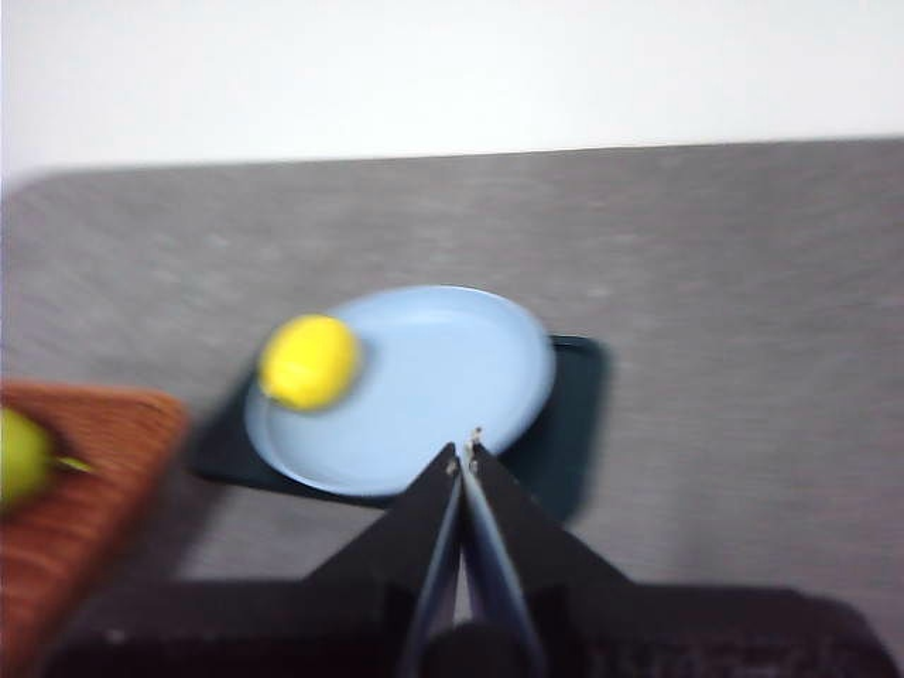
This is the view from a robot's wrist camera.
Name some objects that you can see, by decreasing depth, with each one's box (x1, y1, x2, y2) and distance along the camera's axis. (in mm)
light blue plate: [246, 287, 555, 496]; 464 mm
yellow lemon: [258, 315, 360, 410]; 419 mm
dark green tray: [188, 336, 609, 520]; 392 mm
green fruit: [0, 408, 54, 514]; 391 mm
brown tray: [0, 381, 188, 678]; 383 mm

